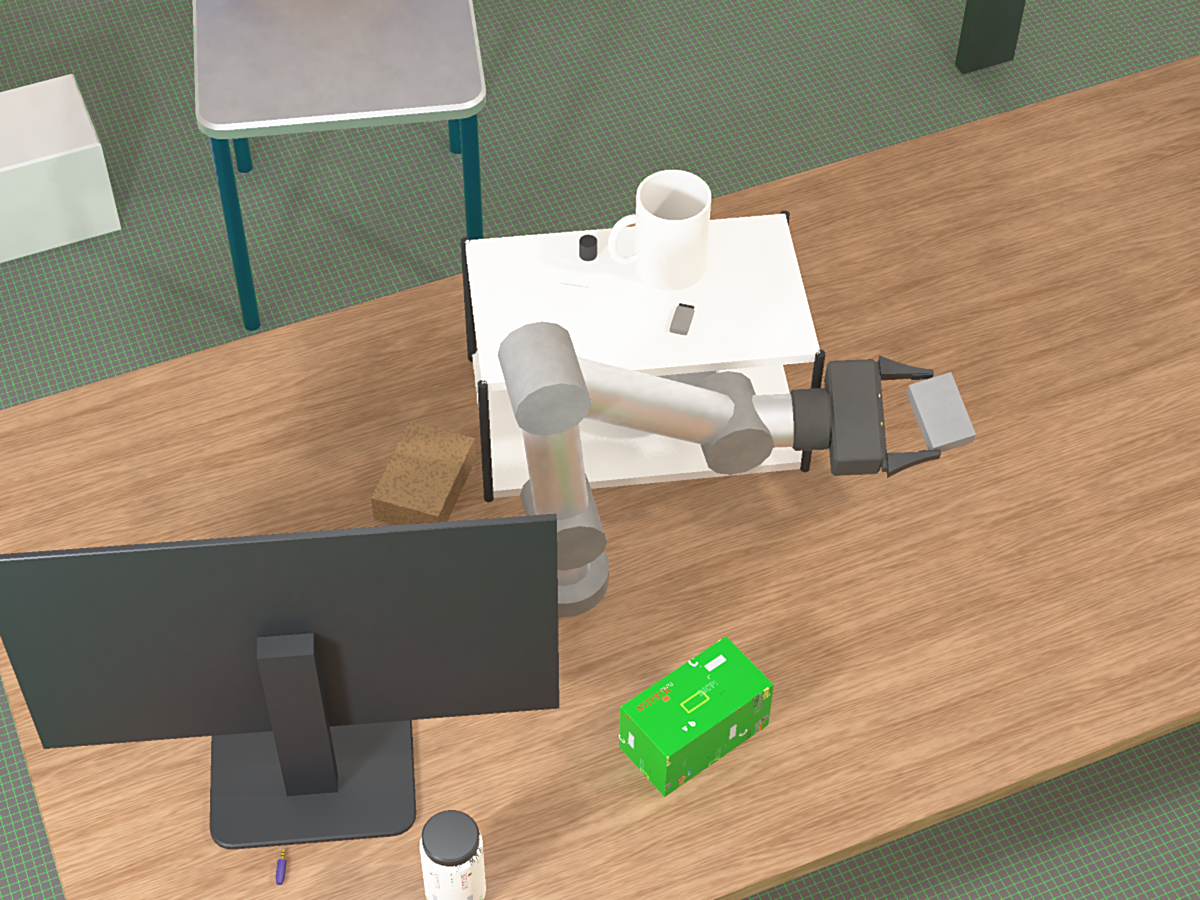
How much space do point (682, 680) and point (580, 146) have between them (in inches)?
67.90

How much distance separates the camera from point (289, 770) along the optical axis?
7.305 feet

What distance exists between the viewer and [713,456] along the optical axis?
235.4 centimetres

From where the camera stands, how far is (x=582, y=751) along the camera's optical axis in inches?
91.21

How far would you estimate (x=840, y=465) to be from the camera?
7.717 feet

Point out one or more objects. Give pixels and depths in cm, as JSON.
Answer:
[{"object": "jar", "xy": [452, 857], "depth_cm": 209.6}, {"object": "block", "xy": [941, 413], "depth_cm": 236.7}]

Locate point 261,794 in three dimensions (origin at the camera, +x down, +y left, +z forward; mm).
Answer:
(371, 364, 2269)

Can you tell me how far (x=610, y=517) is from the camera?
2518mm

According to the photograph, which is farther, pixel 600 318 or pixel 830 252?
pixel 830 252

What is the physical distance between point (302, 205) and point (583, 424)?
4.207ft

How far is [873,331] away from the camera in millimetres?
2709

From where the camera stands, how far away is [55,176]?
11.522 ft

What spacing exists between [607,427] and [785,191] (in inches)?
19.40

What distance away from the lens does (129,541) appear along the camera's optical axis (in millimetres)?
2491

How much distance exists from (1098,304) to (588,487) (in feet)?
2.609

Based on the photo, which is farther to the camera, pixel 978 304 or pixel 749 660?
pixel 978 304

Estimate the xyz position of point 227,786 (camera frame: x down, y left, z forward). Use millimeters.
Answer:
(363, 402, 2275)
